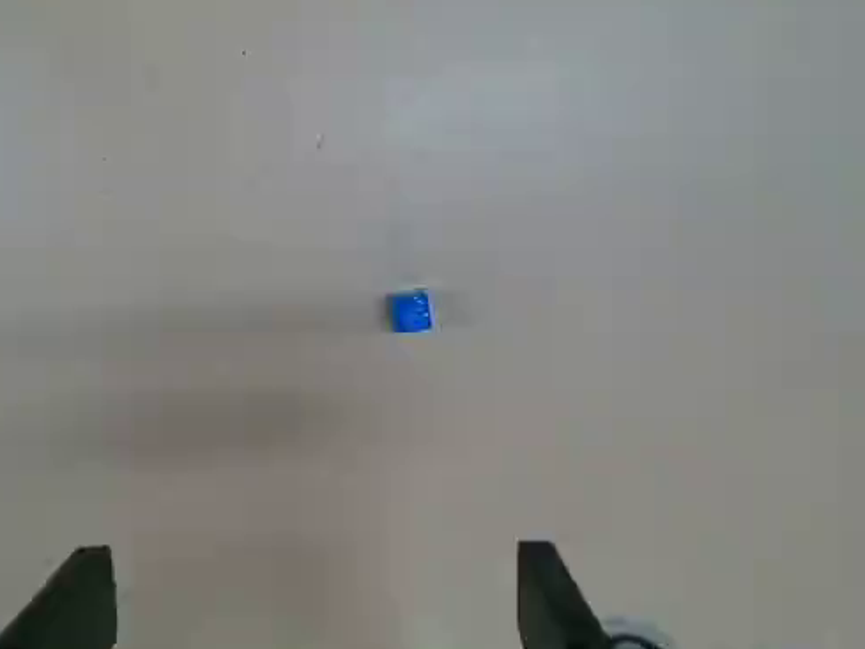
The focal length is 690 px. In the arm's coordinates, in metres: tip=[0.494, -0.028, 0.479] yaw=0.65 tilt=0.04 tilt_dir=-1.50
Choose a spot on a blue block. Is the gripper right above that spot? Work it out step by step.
Blue block: at (411, 308)
Going straight down, the gripper lands at: (364, 288)
Error right in the picture ≈ 0.041 m
Error up in the picture ≈ -0.012 m
Picture right, in the arm's axes = (cos(yaw), sin(yaw)) = (cos(0.65), sin(0.65)) = (0.796, 0.605)
Picture up, in the arm's axes = (-sin(yaw), cos(yaw)) = (-0.605, 0.796)
Move = error right * picture right + error up * picture up = 0.041 * (0.796, 0.605) + (-0.012) * (-0.605, 0.796) = (0.040, 0.015) m
Goal = tip + move = (0.494, -0.028) + (0.040, 0.015) = (0.534, -0.013) m
Length of the move = sqrt(0.040^2 + 0.015^2) = 0.043 m
Lined up (within 0.02 m)? 0.043 >= 0.02, so no
